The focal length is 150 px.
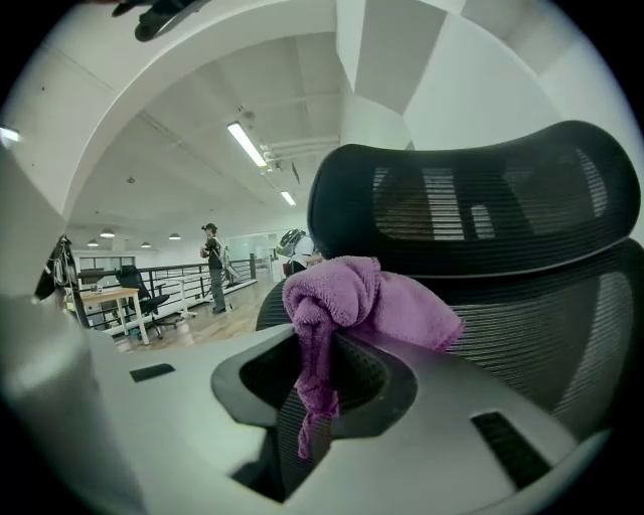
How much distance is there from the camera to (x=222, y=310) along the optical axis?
2.721 m

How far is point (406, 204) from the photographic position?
10.8cm

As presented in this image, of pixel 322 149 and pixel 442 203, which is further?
pixel 322 149

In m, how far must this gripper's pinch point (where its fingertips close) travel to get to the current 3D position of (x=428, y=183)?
0.152

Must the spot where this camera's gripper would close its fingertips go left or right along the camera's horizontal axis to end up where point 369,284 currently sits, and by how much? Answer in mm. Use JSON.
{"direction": "right", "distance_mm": 41}

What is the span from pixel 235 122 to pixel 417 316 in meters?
2.670

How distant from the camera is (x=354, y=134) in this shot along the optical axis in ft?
4.293

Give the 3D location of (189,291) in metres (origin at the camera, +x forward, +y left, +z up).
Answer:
(2.917, 3.096, -0.947)

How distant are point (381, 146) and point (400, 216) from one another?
1.002 metres

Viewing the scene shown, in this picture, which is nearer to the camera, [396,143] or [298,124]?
[396,143]

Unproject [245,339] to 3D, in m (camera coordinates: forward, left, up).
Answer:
(0.072, 0.041, -0.048)

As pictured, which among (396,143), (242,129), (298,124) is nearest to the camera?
(396,143)

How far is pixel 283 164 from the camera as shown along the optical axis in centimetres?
278.0

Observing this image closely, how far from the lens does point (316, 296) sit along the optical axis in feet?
0.302

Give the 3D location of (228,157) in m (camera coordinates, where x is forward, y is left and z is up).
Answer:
(2.666, 1.937, 2.039)

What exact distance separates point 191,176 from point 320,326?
466.7cm

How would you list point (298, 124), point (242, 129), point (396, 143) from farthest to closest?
1. point (298, 124)
2. point (242, 129)
3. point (396, 143)

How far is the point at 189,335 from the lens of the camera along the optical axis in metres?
1.649

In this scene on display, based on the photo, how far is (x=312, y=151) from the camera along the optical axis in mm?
2385

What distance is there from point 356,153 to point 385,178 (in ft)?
0.120

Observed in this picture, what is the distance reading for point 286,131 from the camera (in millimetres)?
2190

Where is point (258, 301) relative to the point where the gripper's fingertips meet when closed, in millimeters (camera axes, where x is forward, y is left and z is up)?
(3236, 1429, -1119)

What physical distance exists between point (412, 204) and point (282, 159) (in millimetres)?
3040

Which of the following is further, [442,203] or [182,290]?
[182,290]

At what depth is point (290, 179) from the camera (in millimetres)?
3444

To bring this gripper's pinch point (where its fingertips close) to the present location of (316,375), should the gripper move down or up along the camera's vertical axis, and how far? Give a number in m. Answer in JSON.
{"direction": "down", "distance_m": 0.032}

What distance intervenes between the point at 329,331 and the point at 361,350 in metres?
0.026
